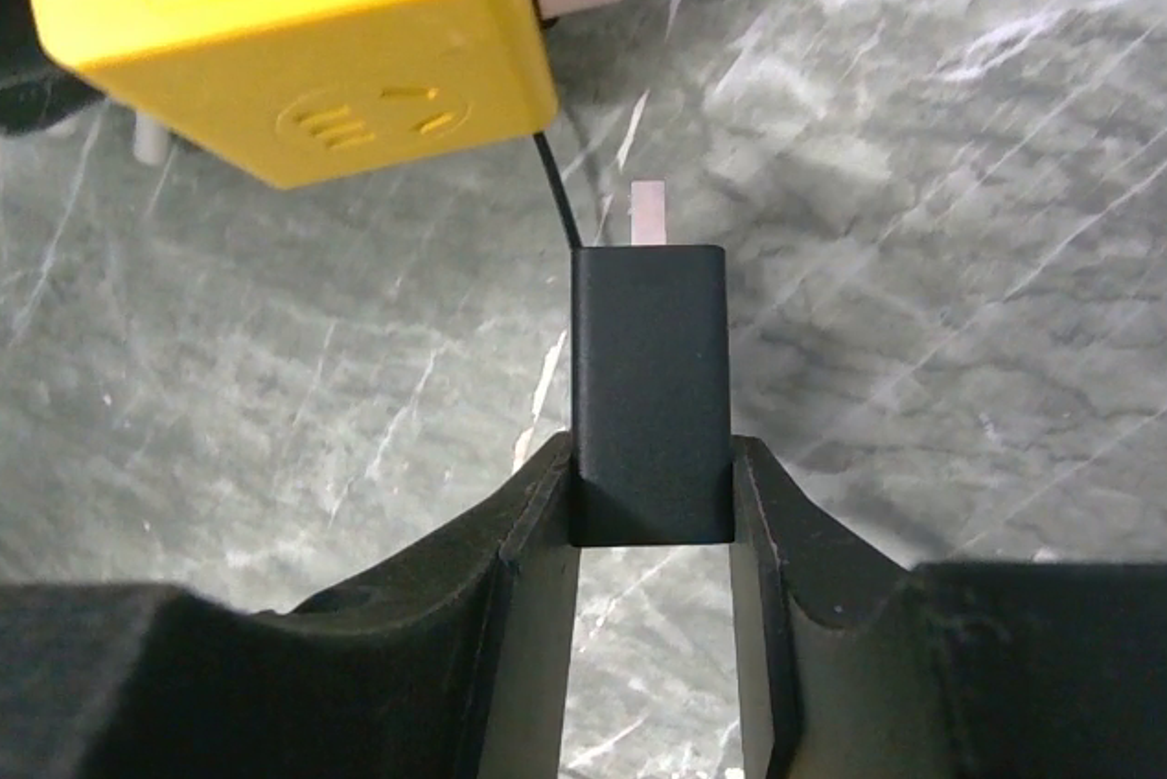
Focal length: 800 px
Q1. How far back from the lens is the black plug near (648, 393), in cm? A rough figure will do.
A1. Roughly 14 cm from the viewpoint.

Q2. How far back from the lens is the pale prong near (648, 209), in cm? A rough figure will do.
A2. Roughly 15 cm from the viewpoint.

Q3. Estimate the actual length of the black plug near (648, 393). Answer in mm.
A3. About 51 mm, I think.

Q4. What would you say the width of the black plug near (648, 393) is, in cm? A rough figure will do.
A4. 3 cm or so.

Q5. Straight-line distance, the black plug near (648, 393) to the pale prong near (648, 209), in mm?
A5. About 36 mm apart.

